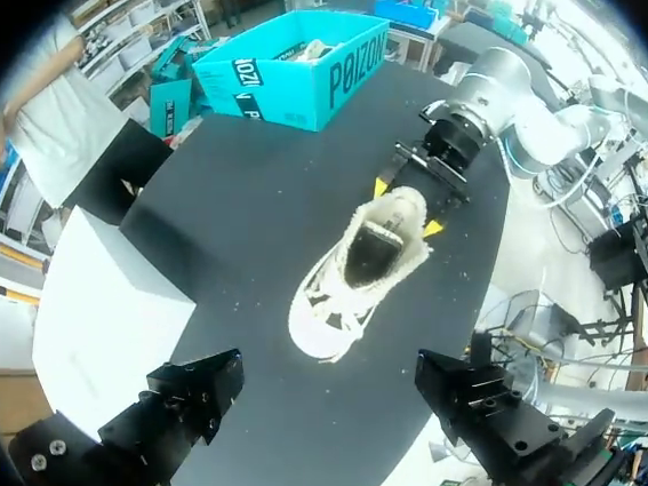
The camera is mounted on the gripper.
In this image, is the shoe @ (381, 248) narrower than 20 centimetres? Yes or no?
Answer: yes
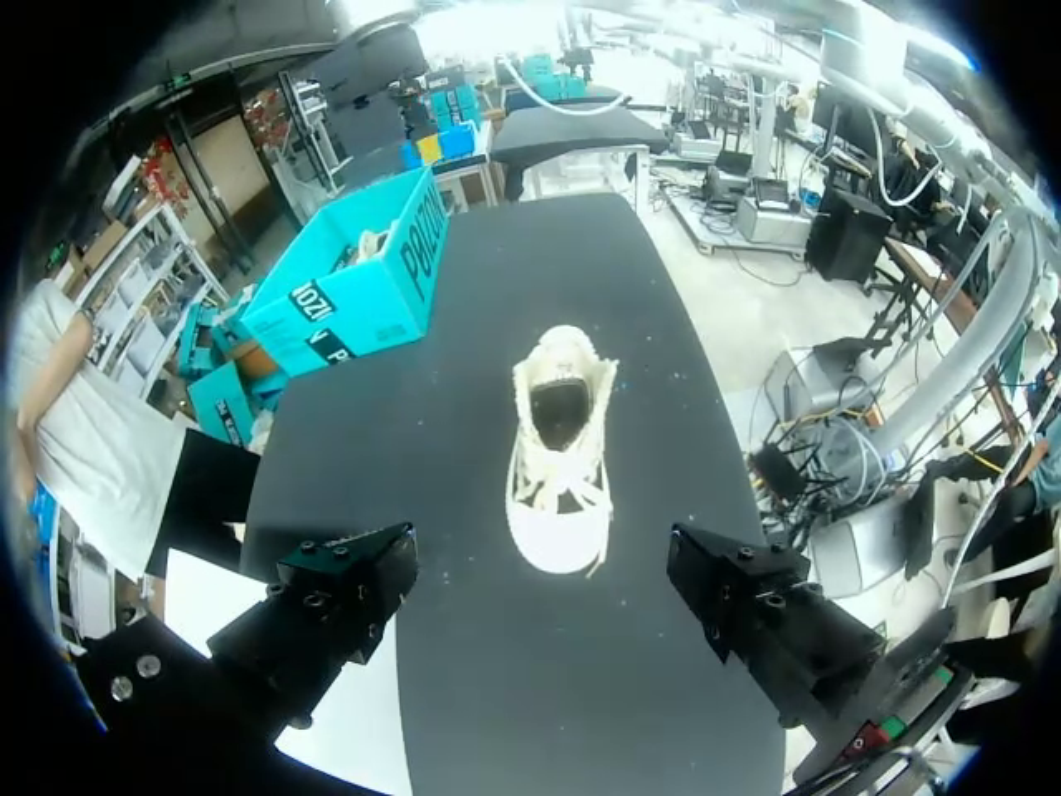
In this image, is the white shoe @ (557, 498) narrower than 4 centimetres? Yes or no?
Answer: no
